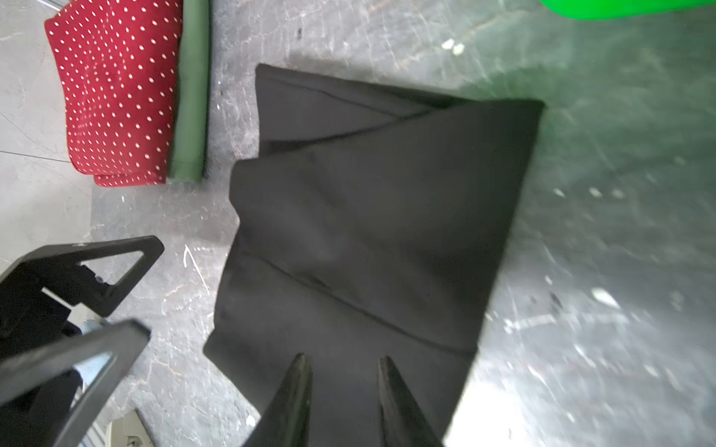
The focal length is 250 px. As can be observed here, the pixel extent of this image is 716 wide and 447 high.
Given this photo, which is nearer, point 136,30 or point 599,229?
point 599,229

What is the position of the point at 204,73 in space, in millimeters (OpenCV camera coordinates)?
(-150, -149, 268)

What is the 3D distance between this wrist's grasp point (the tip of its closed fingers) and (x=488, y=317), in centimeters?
9.3

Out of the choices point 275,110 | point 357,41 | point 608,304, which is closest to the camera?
point 608,304

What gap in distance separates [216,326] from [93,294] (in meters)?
0.096

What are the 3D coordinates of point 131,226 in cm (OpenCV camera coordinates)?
(-32.4, 0.4, 38.1)

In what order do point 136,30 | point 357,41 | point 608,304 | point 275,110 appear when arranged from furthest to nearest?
point 136,30, point 275,110, point 357,41, point 608,304

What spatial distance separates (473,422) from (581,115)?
16.3 cm

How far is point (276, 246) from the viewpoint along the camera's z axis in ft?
0.653

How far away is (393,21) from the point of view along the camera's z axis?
170 mm

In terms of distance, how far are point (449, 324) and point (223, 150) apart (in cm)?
25.6

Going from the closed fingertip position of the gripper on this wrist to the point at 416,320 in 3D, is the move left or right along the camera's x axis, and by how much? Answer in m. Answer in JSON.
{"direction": "right", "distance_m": 0.043}

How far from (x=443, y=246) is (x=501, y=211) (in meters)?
0.035

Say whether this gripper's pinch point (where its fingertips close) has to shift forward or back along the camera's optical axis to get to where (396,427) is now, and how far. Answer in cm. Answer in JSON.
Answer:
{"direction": "back", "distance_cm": 2.6}

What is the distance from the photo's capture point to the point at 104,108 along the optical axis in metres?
0.246

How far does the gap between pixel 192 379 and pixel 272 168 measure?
261 mm

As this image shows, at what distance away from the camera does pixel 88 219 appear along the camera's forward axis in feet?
1.734

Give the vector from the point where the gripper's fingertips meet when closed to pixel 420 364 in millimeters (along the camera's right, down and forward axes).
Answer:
(46, 31, 61)

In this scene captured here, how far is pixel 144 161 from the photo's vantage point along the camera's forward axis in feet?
0.776

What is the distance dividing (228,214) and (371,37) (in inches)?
7.81

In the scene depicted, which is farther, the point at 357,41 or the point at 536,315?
the point at 357,41

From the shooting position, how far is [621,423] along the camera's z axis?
4.53 inches

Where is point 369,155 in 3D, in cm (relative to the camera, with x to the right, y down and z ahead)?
(1.6, -4.1, 16.3)

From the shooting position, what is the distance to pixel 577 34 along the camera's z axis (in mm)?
122

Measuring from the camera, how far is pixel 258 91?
0.703 ft

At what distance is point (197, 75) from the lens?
0.263 metres

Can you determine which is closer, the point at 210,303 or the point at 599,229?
the point at 599,229
